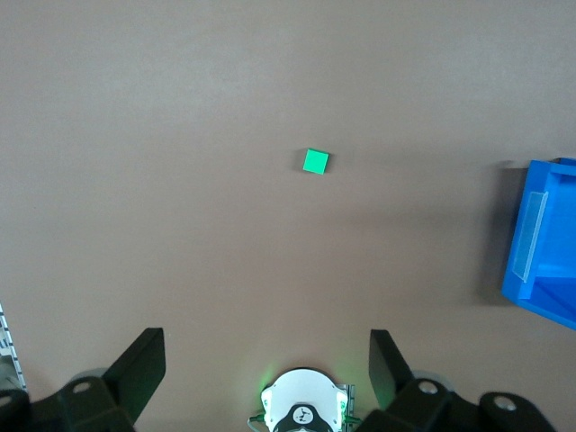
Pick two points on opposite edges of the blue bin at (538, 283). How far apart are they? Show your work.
True size ≈ 24.9 cm
Edges: (539, 161), (539, 313)
Size in pixels = 313 − 161 = 152 px
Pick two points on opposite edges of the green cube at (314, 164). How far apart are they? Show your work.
True size ≈ 3.6 cm
Edges: (313, 172), (318, 151)
Size in pixels = √((318 − 313)² + (172 − 151)²) = 22 px
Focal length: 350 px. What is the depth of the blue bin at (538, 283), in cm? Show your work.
Depth = focal length × true size / size in pixels = 350 × 24.9 / 152 = 57.3 cm
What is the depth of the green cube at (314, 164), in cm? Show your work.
Depth = focal length × true size / size in pixels = 350 × 3.6 / 22 = 57.3 cm
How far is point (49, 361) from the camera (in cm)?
78.9
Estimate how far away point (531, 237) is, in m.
0.566
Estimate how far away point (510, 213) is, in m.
0.617
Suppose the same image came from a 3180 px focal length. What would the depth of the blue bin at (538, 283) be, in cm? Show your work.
Depth = focal length × true size / size in pixels = 3180 × 24.9 / 152 = 520.9 cm
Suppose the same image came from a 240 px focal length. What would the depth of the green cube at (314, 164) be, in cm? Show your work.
Depth = focal length × true size / size in pixels = 240 × 3.6 / 22 = 39.3 cm
